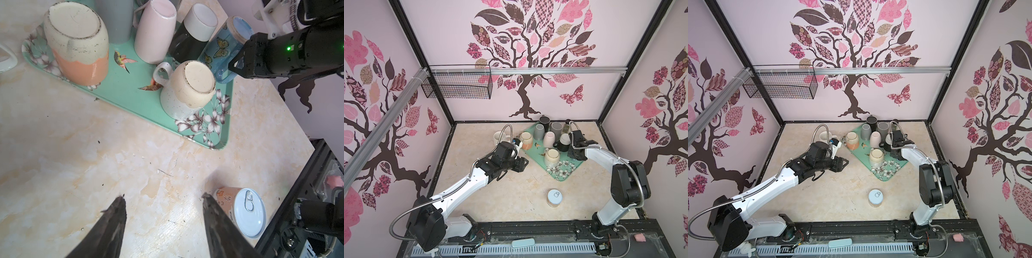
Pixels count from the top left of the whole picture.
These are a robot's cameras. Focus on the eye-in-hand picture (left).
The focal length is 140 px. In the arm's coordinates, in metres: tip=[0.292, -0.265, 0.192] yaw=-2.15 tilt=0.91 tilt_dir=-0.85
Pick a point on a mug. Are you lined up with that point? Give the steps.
Mug: at (222, 49)
Going straight down, the gripper lands at: (127, 194)
Offset right in the image ≈ 0.183 m
Offset up in the image ≈ 0.293 m
Image right, in the arm's axes = (cos(yaw), sin(yaw)) = (cos(-2.15), sin(-2.15)) = (-0.547, -0.837)
Image up, in the arm's axes = (-sin(yaw), cos(yaw)) = (0.837, -0.547)
Move = offset right · image right + offset up · image up = 0.183 · (-0.547, -0.837) + 0.293 · (0.837, -0.547) = (0.145, -0.313) m
Target = tip + move = (0.292, -0.265) + (0.145, -0.313) = (0.437, -0.578) m
Distance to move = √(0.145² + (-0.313)²) = 0.345 m
Lined up (within 0.02 m)? 0.345 ≥ 0.02, so no
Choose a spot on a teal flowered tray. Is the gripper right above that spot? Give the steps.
Teal flowered tray: at (128, 89)
Going straight down, the gripper lands at: (127, 194)
Offset right in the image ≈ -0.016 m
Offset up in the image ≈ 0.193 m
Image right, in the arm's axes = (cos(yaw), sin(yaw)) = (cos(-2.15), sin(-2.15)) = (-0.547, -0.837)
Image up, in the arm's axes = (-sin(yaw), cos(yaw)) = (0.837, -0.547)
Move = offset right · image right + offset up · image up = -0.016 · (-0.547, -0.837) + 0.193 · (0.837, -0.547) = (0.170, -0.092) m
Target = tip + move = (0.292, -0.265) + (0.170, -0.092) = (0.462, -0.357) m
Distance to move = √(0.170² + (-0.092)²) = 0.193 m
Lined up (within 0.02 m)? 0.193 ≥ 0.02, so no
